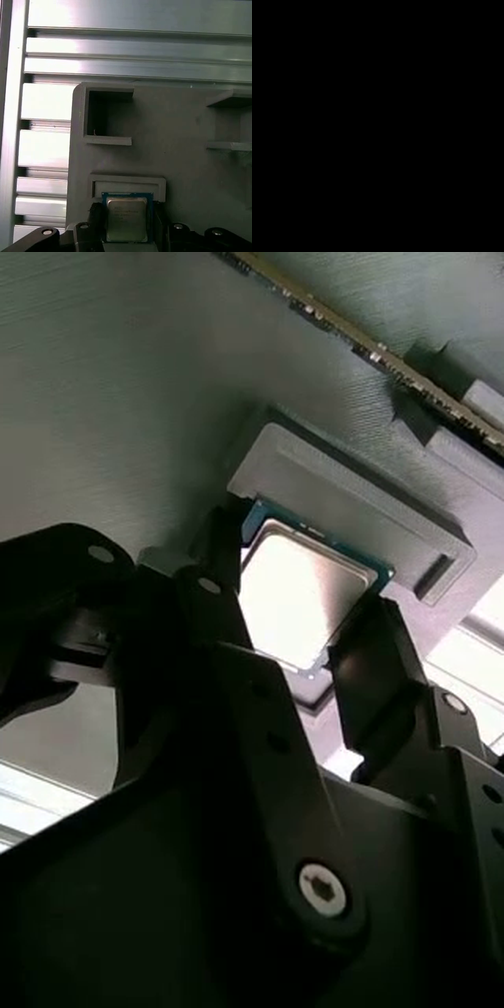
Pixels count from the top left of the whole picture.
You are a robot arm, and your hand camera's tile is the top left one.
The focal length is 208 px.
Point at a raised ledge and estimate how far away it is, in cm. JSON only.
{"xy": [128, 185], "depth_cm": 15.7}
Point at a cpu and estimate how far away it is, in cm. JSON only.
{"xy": [127, 216], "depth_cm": 15.0}
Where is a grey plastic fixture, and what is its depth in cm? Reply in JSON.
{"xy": [183, 131], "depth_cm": 16.6}
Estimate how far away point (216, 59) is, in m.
0.176
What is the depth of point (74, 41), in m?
0.180
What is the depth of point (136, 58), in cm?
17.8
